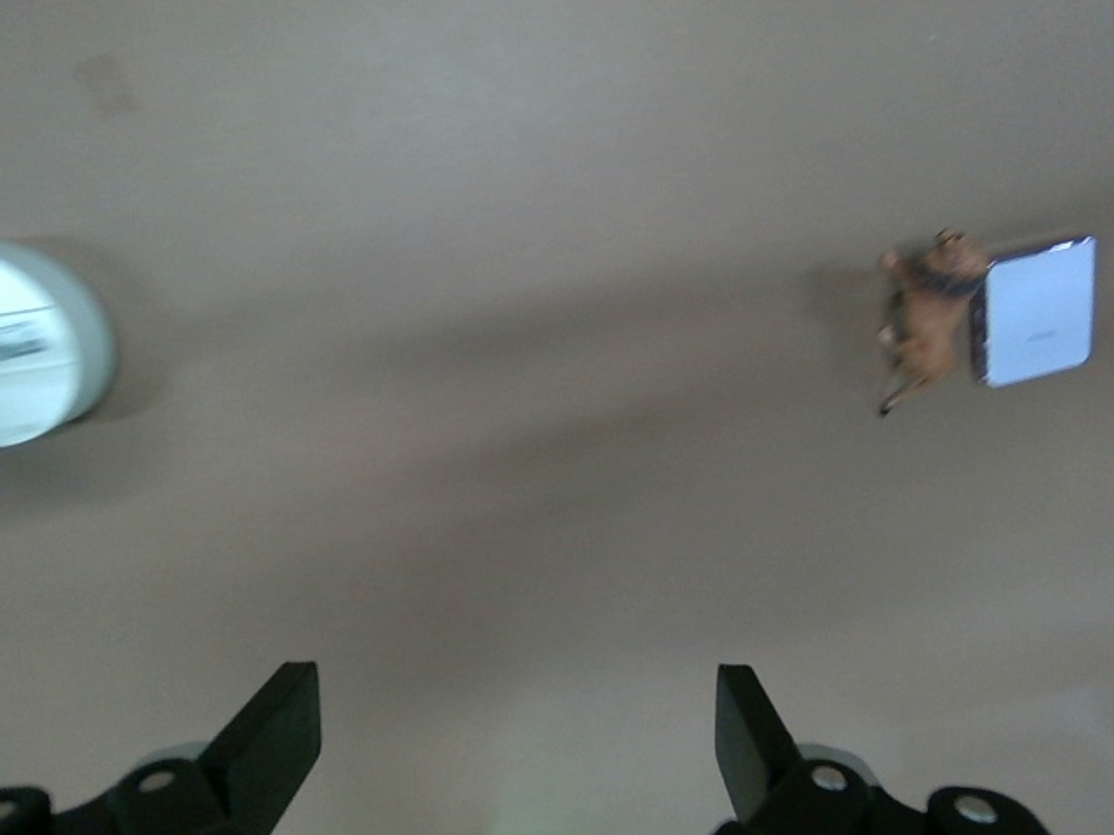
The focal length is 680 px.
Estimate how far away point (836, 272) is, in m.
0.44
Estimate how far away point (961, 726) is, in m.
0.58
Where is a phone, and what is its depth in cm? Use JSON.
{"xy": [1034, 303], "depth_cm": 43.8}
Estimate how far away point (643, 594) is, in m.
0.51
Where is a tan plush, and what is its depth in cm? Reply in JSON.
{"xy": [937, 282], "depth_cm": 44.1}
